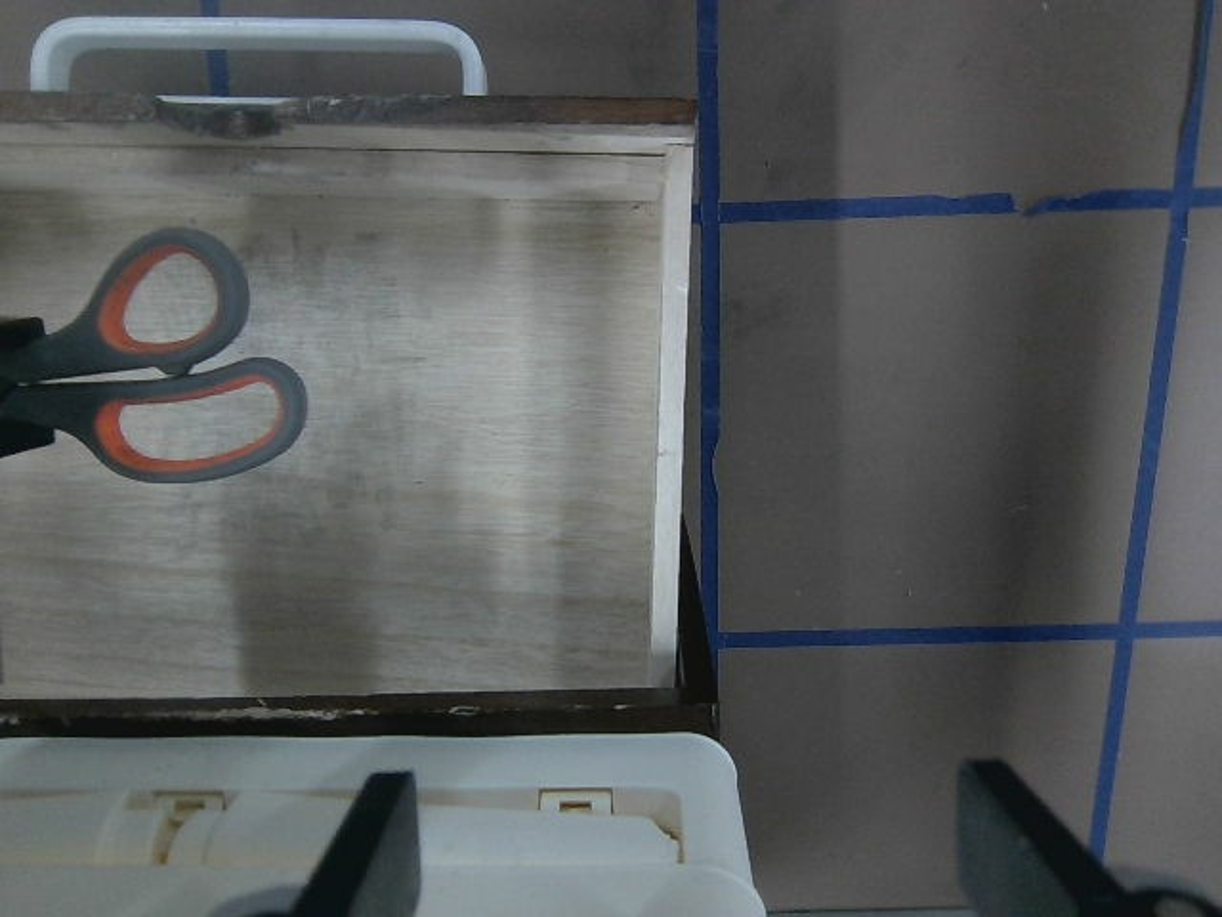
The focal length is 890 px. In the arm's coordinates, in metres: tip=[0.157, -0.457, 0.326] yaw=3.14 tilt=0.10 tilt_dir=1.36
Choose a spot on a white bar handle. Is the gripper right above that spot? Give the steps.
White bar handle: pixel (73, 37)
Going straight down, the gripper lands at: (659, 526)
Error right in the image ~ -0.208 m
Error up in the image ~ 0.182 m
Image right, in the arm's axes = (cos(yaw), sin(yaw)) = (cos(3.14), sin(3.14)) = (-1.000, 0.002)
Image up, in the arm's axes = (-sin(yaw), cos(yaw)) = (-0.002, -1.000)
Move = error right * image right + error up * image up = -0.208 * (-1.000, 0.002) + 0.182 * (-0.002, -1.000) = (0.208, -0.182) m
Goal = tip + move = (0.157, -0.457) + (0.208, -0.182) = (0.365, -0.639) m
Distance to move = sqrt(0.208**2 + (-0.182)**2) = 0.276 m
Lined up (within 0.02 m)? 0.276 >= 0.02, so no
